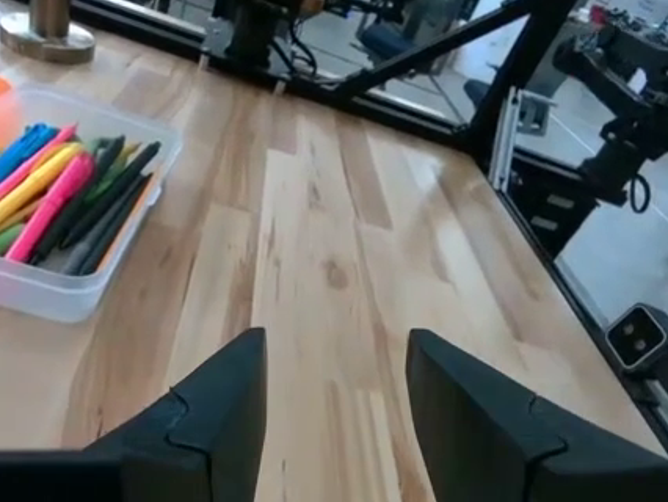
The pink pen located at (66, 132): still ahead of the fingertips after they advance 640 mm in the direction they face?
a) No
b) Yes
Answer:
a) No
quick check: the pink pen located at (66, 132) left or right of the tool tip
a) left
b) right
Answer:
a) left
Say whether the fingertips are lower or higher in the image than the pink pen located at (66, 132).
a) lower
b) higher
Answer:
a) lower
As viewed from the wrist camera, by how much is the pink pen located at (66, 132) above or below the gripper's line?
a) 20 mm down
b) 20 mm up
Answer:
b) 20 mm up
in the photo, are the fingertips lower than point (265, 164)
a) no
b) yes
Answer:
b) yes
